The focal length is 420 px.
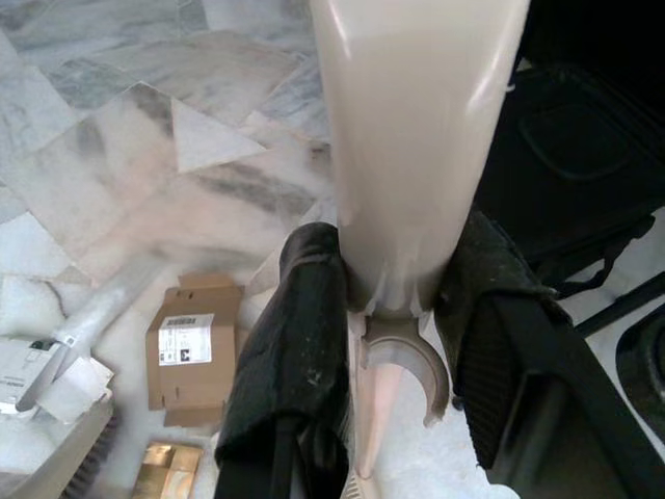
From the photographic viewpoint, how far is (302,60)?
1.152 meters

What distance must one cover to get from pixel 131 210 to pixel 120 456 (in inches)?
18.97

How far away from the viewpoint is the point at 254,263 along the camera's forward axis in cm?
85.3

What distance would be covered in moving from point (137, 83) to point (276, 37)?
403 millimetres

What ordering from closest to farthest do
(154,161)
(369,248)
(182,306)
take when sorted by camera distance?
(369,248) → (182,306) → (154,161)

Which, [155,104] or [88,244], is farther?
[155,104]

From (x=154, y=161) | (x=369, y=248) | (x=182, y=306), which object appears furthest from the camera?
(x=154, y=161)

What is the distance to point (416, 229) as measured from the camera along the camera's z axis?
66 mm

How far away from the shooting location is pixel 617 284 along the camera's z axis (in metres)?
0.866

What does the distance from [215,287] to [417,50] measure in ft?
2.568

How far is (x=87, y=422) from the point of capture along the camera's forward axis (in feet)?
2.071

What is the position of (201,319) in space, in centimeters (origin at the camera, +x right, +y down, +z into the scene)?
(-22.9, 13.0, 72.8)

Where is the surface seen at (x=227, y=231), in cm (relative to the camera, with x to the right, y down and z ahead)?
(-22.4, -2.8, 88.6)

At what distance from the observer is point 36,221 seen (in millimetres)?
878

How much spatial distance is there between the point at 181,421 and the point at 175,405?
2.8 cm

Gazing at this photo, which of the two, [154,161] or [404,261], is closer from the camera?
[404,261]

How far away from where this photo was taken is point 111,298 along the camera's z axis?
31.25 inches

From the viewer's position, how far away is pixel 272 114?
1051mm

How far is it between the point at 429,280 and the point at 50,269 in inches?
37.34

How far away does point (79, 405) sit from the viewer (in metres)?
0.695

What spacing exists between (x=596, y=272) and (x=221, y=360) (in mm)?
711

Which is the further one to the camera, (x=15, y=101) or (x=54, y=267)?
(x=15, y=101)

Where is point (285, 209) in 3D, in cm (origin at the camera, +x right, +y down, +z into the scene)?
(-10.4, -7.6, 91.7)
